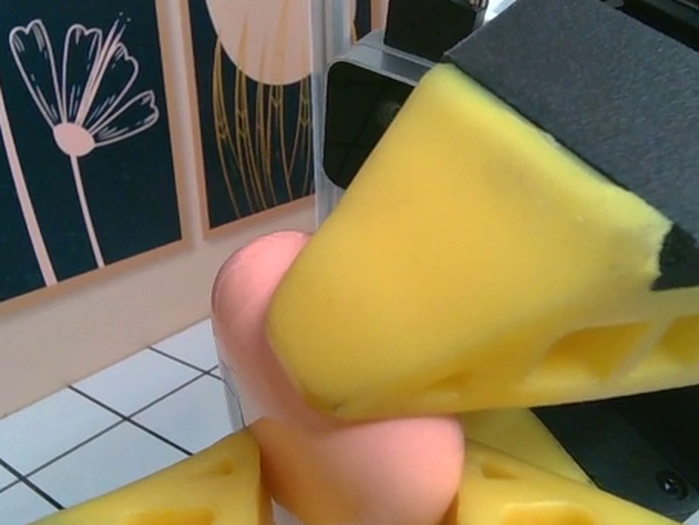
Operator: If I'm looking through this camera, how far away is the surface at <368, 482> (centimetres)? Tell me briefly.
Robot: From where the picture was taken, the surface at <368, 482> is about 7.0 centimetres away.
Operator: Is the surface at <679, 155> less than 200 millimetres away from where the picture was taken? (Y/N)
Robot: Y.
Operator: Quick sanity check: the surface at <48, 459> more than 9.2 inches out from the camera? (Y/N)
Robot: Y.
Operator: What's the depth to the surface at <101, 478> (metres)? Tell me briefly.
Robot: From where the picture was taken, the surface at <101, 478> is about 0.492 metres away.
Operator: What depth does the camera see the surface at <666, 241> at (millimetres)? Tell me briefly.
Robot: The surface at <666, 241> sits 55 millimetres from the camera.
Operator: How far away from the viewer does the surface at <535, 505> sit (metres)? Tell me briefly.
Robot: In this image, the depth of the surface at <535, 505> is roughly 0.072 metres.
